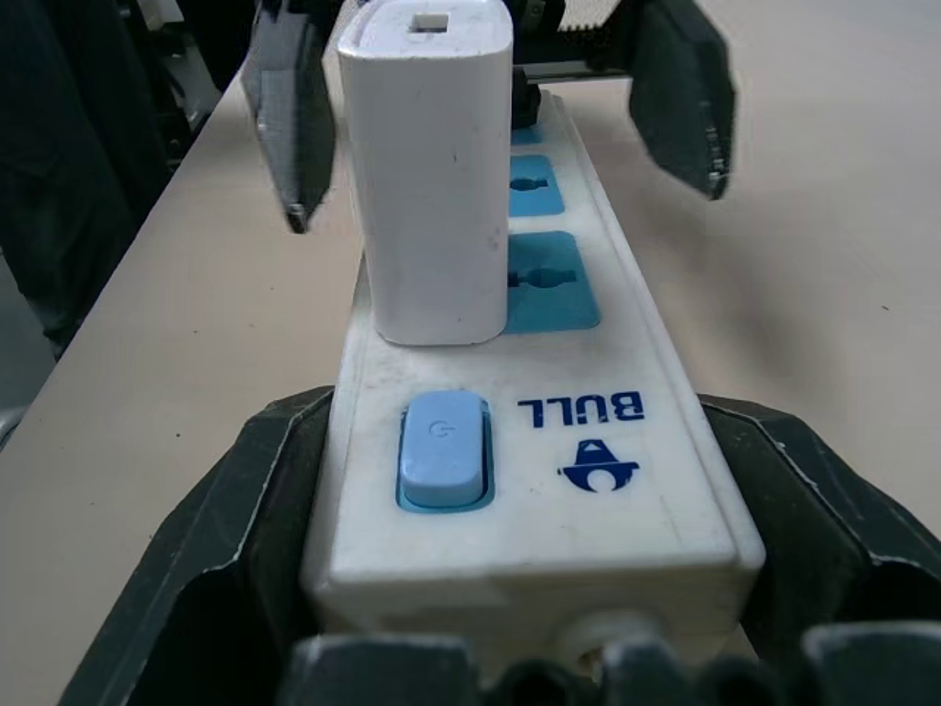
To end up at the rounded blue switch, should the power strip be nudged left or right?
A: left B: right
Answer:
A: left
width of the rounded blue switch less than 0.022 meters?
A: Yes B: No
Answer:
A: Yes
